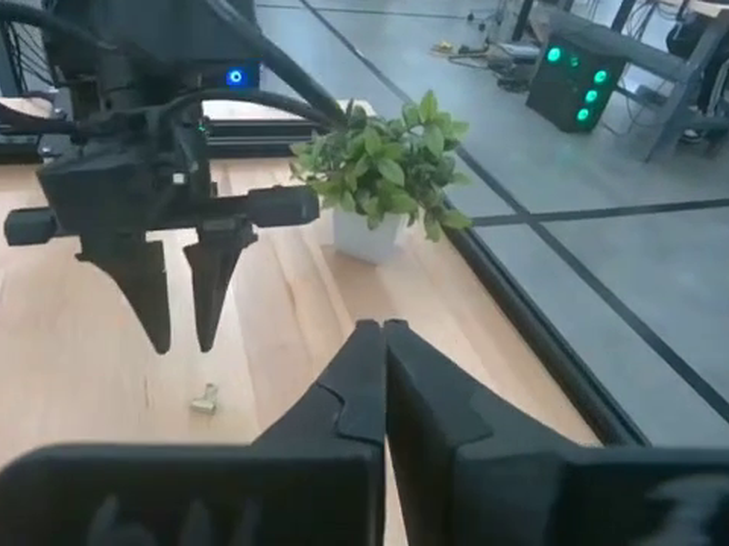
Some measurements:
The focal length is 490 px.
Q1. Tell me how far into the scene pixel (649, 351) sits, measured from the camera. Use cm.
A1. Pixel (649, 351) sits 175.4 cm from the camera.

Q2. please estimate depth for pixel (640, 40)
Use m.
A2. In camera coordinates, pixel (640, 40) has a depth of 3.192 m.

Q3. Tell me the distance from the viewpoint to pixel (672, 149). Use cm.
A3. Pixel (672, 149) has a depth from the camera of 322.5 cm.

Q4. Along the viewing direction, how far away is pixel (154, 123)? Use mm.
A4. The camera is separated from pixel (154, 123) by 244 mm.

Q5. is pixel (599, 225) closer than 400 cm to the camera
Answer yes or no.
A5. Yes

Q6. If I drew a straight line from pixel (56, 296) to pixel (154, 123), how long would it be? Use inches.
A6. Pixel (154, 123) lies at a distance from pixel (56, 296) of about 9.1 in.

